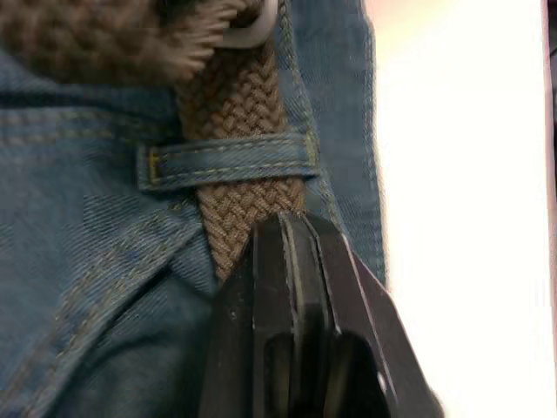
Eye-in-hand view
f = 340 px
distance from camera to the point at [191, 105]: 9.4 cm
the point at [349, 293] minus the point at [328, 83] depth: -5.4 cm
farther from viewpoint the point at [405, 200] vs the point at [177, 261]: the point at [405, 200]
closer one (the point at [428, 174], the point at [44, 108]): the point at [44, 108]
